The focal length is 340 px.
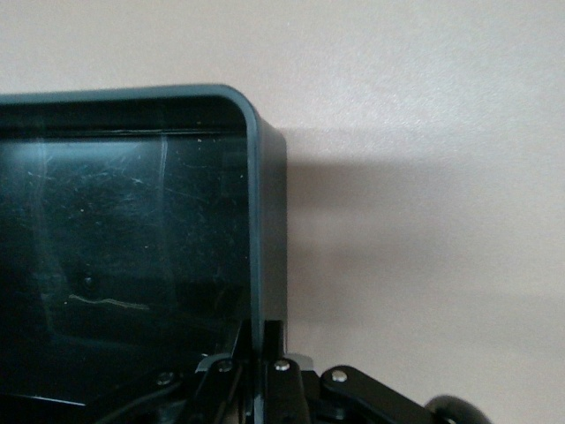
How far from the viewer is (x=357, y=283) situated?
226 mm

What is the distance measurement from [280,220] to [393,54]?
0.116m

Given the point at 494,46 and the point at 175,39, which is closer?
the point at 494,46

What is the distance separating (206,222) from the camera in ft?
0.717

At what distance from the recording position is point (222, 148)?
0.208m

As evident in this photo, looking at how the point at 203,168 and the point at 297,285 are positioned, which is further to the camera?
the point at 297,285

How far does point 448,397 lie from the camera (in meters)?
0.227

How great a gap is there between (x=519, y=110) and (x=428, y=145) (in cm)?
5.1

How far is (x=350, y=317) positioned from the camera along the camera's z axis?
0.231m

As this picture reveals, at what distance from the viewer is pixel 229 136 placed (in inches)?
8.10

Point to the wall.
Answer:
(267, 230)

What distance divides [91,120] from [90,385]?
0.661ft

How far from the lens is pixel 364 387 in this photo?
103mm

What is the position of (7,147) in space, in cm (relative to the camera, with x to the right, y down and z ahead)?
(-18.4, -4.4, 22.5)

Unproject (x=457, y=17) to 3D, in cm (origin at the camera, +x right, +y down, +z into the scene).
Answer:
(9.5, -10.8, 18.6)

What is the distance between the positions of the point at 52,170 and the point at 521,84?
0.956 ft

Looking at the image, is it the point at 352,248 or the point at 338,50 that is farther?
the point at 352,248

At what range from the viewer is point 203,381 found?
0.109 m
